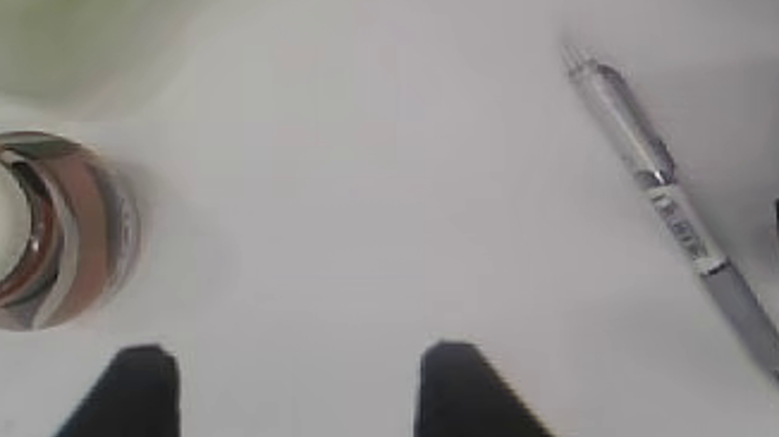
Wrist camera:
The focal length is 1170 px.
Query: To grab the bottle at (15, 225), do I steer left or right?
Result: Confirmed: left.
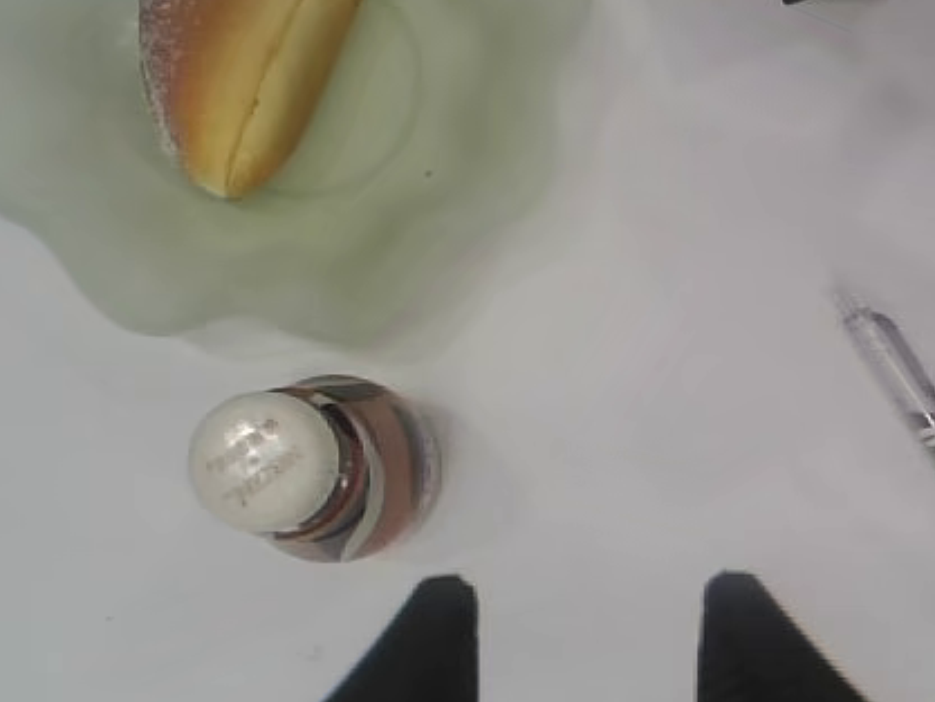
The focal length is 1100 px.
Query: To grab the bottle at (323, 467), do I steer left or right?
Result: Confirmed: left.
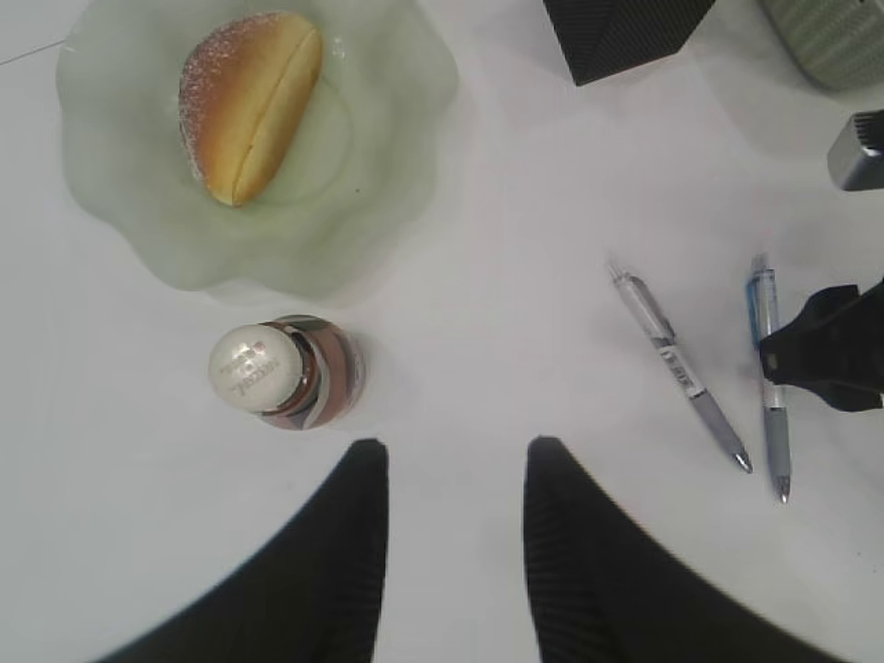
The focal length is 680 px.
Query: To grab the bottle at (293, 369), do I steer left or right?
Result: Confirmed: left.
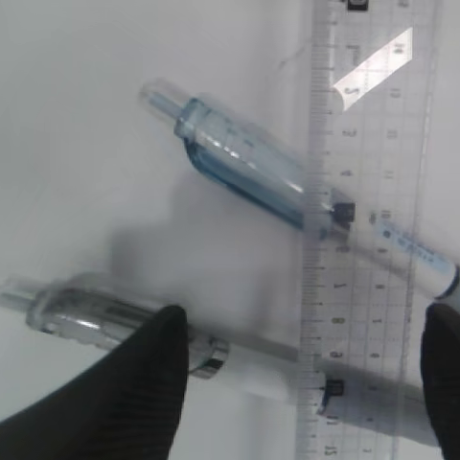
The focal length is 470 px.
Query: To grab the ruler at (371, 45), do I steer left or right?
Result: Confirmed: right.
